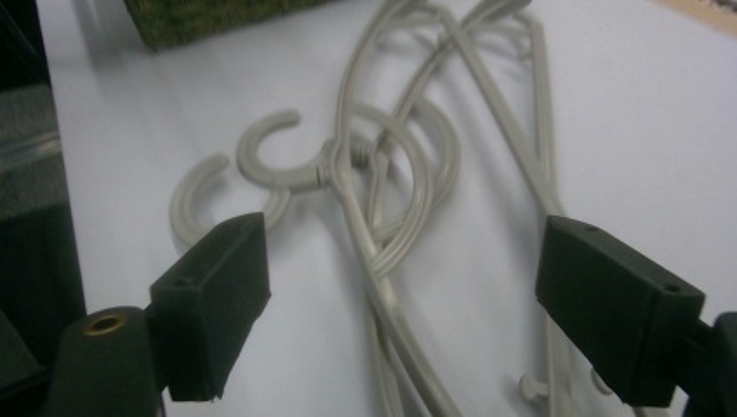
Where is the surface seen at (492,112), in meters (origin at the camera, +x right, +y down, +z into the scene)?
(0.085, -0.066, 0.255)

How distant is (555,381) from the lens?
0.487 ft

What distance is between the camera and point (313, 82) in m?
0.27

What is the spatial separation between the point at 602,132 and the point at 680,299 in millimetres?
216

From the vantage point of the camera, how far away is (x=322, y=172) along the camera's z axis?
0.709 ft

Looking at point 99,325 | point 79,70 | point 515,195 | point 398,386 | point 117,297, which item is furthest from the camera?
point 79,70

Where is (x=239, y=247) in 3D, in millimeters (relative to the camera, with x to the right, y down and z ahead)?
(-28, 8, 82)

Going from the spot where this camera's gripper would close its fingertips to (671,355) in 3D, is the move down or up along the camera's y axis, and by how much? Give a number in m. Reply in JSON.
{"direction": "down", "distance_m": 0.018}

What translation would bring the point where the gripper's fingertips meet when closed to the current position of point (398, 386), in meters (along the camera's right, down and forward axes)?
(0.004, 0.064, 0.040)

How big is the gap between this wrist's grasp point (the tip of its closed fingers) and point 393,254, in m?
0.07

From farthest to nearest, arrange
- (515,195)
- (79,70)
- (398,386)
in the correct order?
(79,70)
(515,195)
(398,386)

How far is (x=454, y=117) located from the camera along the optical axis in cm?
25.2

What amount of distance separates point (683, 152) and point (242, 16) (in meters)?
0.33

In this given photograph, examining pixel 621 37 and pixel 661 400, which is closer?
pixel 661 400

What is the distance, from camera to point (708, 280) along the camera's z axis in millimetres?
185

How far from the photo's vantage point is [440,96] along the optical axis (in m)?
0.27

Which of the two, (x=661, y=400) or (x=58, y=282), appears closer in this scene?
(x=661, y=400)

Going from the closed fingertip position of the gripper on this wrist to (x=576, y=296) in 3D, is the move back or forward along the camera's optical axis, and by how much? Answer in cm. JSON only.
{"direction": "back", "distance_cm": 2.7}

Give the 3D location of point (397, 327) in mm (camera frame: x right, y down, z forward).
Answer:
(13, 49, 158)

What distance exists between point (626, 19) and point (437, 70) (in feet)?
0.63

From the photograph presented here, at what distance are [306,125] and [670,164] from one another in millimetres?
227

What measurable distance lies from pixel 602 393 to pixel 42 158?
4.776 ft

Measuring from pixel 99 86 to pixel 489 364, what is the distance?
311 mm

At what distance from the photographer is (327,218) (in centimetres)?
20.4

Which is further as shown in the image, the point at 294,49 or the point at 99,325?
the point at 294,49

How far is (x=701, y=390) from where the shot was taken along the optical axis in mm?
63

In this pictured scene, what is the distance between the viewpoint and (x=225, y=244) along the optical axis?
8.1cm
